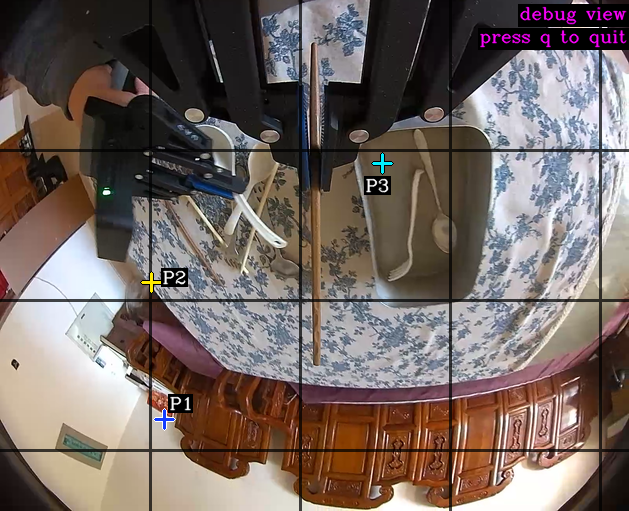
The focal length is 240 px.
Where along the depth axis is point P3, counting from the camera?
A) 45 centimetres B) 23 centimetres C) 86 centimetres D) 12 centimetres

B

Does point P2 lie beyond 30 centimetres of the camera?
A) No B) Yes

B

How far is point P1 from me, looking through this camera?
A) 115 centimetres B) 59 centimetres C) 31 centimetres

A

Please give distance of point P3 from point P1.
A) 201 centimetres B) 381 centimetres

A

